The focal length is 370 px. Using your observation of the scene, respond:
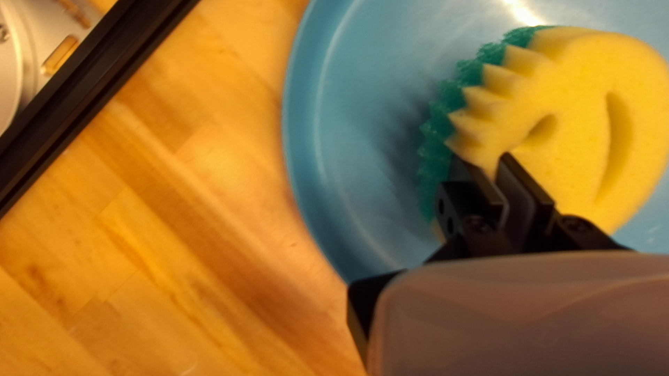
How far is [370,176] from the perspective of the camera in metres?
0.208

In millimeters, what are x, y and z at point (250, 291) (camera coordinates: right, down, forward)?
(-50, 65, 228)

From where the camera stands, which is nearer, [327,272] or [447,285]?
[447,285]

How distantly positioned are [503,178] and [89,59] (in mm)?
208

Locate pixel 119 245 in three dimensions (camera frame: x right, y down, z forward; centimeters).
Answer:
(-13.1, 3.7, 23.0)

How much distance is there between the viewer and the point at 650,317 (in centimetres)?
6.5

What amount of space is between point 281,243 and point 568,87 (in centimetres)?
16.1

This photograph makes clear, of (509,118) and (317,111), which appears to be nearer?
(509,118)

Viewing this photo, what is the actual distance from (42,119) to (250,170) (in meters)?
0.113

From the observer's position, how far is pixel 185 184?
0.220m

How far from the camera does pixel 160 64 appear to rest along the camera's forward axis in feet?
0.688

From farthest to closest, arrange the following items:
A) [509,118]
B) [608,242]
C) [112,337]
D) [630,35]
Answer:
[112,337]
[630,35]
[509,118]
[608,242]

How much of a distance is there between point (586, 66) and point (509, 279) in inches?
4.32

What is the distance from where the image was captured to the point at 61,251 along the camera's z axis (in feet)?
0.766

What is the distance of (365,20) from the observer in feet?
0.634

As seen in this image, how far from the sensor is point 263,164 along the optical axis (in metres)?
0.214

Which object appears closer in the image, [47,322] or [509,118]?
[509,118]

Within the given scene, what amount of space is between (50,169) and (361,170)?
0.189m

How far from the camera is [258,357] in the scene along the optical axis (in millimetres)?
234

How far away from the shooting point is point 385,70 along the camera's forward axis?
0.649ft

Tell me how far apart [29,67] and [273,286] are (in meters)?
0.186

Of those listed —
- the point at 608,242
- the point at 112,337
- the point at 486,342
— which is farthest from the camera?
the point at 112,337

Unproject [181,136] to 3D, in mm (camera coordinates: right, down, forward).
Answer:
(-88, -29, 215)
